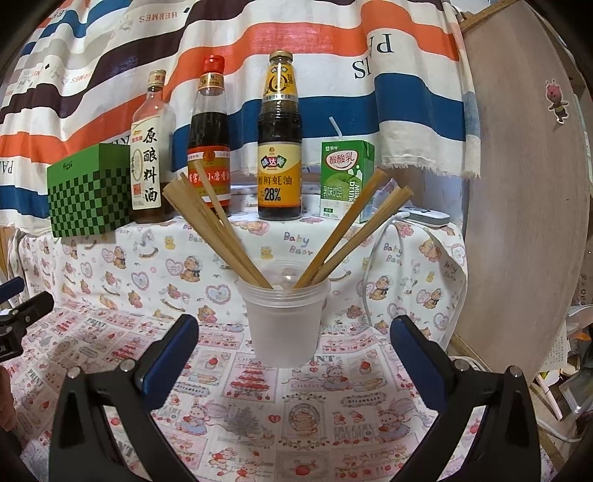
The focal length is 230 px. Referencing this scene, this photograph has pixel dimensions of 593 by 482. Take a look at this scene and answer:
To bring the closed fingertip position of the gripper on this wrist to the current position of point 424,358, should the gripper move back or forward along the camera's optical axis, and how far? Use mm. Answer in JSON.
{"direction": "back", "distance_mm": 59}

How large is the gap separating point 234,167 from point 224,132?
60mm

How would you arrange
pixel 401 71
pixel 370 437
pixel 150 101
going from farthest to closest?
pixel 150 101
pixel 401 71
pixel 370 437

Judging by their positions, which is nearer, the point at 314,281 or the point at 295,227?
the point at 314,281

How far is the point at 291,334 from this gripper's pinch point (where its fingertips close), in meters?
0.100

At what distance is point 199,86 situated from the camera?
245mm

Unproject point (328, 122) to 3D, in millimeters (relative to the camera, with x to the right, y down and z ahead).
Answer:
(49, -189, 297)

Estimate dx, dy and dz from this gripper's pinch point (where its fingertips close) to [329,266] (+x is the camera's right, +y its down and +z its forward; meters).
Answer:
(0.029, -0.023, 0.066)

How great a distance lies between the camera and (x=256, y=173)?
1.015 ft

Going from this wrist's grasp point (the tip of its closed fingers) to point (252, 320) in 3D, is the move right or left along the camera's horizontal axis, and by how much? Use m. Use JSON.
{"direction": "left", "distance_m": 0.045}

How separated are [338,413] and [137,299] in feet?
1.079

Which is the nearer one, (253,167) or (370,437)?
(370,437)

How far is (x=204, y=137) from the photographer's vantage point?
0.264 meters

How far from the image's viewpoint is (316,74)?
10.38 inches

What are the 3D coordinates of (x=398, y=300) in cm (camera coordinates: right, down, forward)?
(14.7, 7.0, 29.3)

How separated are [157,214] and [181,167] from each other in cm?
8.1

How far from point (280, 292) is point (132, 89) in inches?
17.80

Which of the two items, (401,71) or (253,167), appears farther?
(253,167)

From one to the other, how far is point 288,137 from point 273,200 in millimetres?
82

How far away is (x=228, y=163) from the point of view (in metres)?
0.297

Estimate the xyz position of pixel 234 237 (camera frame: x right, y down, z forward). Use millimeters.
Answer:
(-57, -12, 209)

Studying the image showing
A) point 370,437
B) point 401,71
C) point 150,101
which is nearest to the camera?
point 370,437

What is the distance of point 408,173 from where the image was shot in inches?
14.45

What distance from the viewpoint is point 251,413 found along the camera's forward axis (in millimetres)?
166

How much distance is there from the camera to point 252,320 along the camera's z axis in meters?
0.223

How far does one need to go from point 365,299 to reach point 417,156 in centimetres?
20.0

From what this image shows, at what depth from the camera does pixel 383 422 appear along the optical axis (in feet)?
0.493
